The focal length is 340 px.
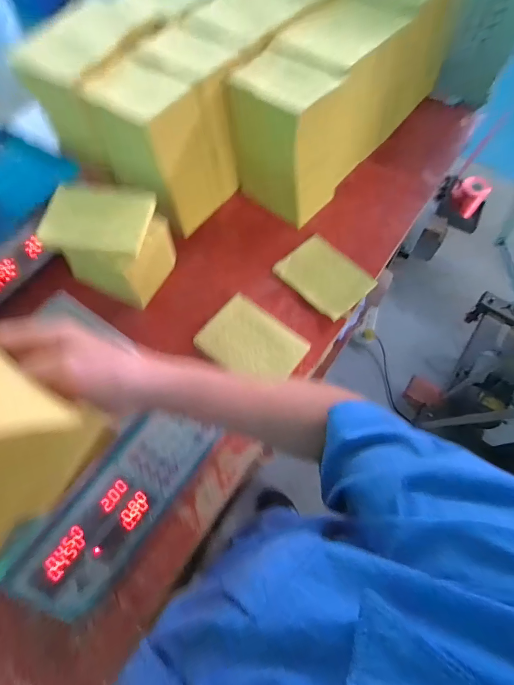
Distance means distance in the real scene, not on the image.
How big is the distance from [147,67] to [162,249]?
0.908 feet

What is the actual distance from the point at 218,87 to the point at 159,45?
118 millimetres

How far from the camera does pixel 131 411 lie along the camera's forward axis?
26.7 cm

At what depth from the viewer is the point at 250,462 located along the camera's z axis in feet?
1.709

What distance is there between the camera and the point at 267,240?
66.4cm

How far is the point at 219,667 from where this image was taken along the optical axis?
22.2 centimetres

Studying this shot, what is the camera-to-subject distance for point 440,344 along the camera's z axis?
1.536 m

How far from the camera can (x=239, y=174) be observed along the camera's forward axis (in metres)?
0.690

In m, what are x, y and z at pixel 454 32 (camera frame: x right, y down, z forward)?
(0.445, -0.701, 0.766)

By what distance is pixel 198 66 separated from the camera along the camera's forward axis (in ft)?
1.784

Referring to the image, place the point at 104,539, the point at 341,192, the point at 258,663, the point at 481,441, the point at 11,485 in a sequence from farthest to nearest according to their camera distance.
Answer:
the point at 481,441
the point at 341,192
the point at 104,539
the point at 11,485
the point at 258,663

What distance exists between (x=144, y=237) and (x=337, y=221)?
0.414m

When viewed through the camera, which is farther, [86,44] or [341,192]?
[341,192]

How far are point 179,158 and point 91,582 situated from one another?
0.626 metres

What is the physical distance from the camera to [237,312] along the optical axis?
1.936 feet

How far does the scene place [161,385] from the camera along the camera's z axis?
0.924ft

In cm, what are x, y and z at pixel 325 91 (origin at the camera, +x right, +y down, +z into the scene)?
(10.6, -38.8, 52.3)

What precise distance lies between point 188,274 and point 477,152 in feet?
5.141

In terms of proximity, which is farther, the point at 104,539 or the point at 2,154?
the point at 2,154

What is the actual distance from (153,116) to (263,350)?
0.393 metres

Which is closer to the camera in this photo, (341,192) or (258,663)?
(258,663)

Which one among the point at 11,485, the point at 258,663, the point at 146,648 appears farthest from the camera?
the point at 11,485

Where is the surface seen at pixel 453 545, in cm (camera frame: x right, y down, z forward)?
(11.7, 12.2, 20.3)
